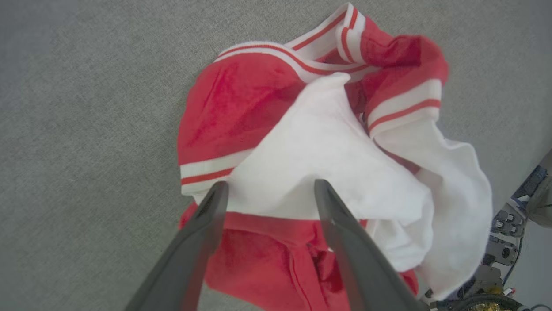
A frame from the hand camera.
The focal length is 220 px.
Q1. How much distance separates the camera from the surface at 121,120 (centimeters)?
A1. 16.5 centimeters

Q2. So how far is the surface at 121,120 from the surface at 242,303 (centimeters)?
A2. 17.2 centimeters

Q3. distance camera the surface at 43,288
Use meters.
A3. 0.151 meters

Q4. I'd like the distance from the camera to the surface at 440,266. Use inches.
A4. 4.8 inches

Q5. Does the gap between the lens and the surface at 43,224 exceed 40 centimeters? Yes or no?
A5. no

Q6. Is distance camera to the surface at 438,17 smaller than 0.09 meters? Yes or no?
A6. no

